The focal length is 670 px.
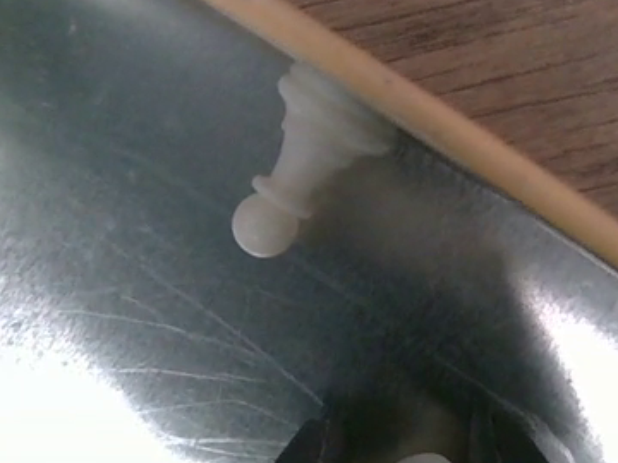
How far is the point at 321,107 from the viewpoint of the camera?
0.086 metres

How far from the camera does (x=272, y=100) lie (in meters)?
0.096

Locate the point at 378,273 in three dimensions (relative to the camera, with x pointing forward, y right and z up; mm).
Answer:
(98, 10, -6)

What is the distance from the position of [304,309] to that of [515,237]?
0.033m

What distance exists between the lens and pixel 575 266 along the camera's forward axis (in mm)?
93

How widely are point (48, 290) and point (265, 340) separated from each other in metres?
0.033

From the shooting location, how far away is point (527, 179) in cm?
9.3

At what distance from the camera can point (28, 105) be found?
10.2 centimetres

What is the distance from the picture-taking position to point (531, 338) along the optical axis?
96mm

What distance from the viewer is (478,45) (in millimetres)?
92

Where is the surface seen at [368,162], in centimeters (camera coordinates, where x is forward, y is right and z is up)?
(9.2, 0.8, 1.0)

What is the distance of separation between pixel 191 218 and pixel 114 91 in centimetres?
2.1

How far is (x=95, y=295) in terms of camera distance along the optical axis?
0.346 ft

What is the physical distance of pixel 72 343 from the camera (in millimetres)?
107

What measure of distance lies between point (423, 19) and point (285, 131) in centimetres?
2.6

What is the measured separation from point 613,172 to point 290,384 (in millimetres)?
57

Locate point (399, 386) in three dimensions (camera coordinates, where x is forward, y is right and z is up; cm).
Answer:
(10.0, 1.4, -2.3)
